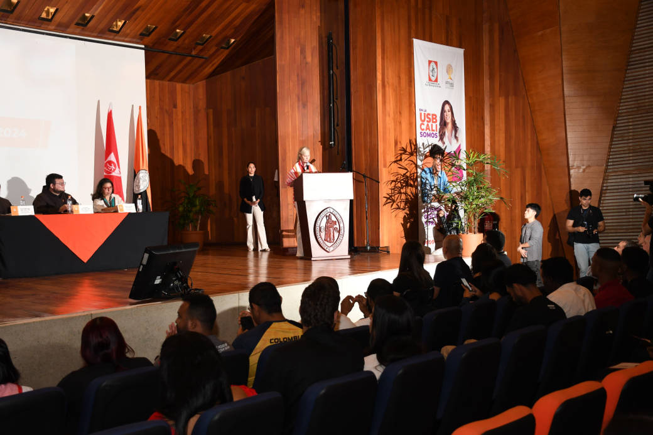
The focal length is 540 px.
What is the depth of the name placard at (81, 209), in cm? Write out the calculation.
Edges: (72, 209), (93, 209)
Physical span ≈ 22.2 cm
Span in pixels = 93 − 72 = 21 px
Depth = focal length × physical span ÷ span in pixels = 540 × 22.2 ÷ 21 = 570.9 cm
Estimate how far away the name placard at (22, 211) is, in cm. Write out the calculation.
Edges: (10, 210), (34, 210)
Physical span ≈ 23.2 cm
Span in pixels = 34 − 10 = 24 px
Depth = focal length × physical span ÷ span in pixels = 540 × 23.2 ÷ 24 = 522.0 cm
